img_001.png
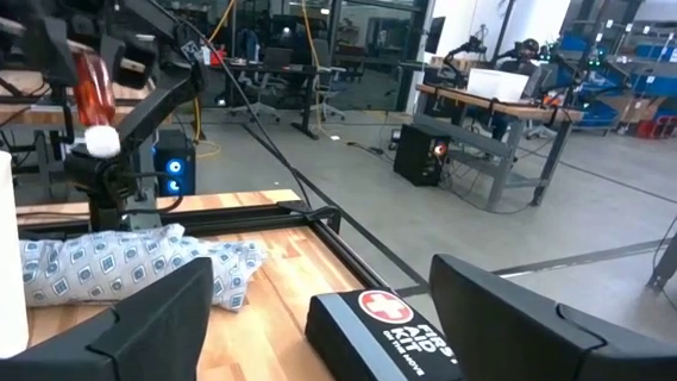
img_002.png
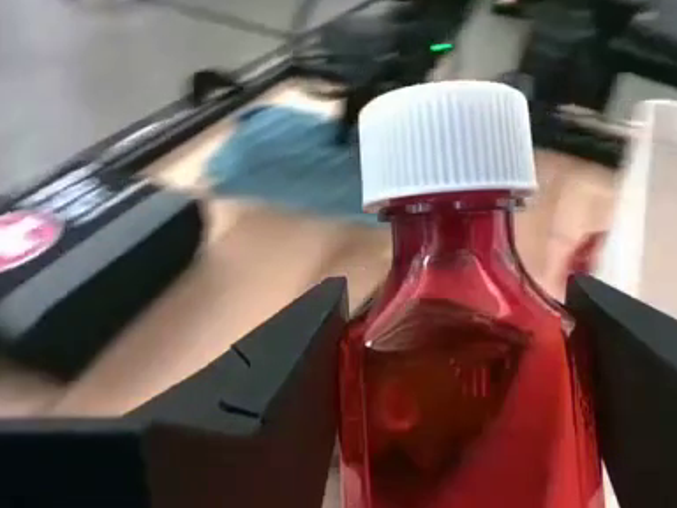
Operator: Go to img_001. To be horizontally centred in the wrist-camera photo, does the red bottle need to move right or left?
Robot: right
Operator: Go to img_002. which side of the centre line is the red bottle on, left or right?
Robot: right
